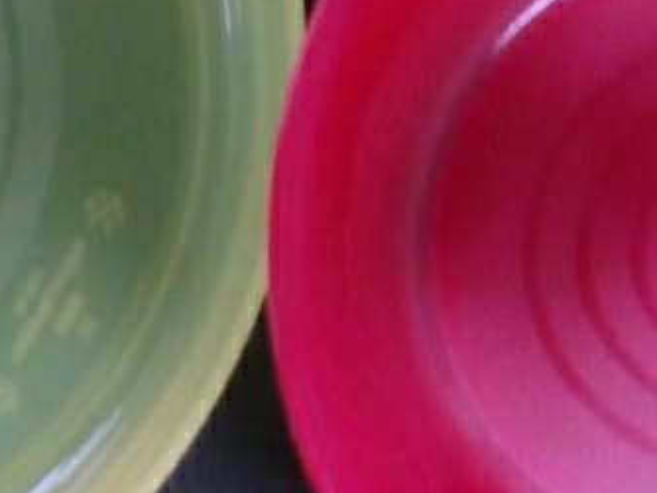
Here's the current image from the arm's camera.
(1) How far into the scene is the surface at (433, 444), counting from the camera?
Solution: 15.5 centimeters
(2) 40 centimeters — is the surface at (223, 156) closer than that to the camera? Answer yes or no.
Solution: Yes
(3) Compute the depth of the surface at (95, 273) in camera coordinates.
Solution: 17.0 centimeters
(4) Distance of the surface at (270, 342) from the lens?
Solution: 17.1 centimeters
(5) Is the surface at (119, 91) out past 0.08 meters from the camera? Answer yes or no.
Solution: Yes
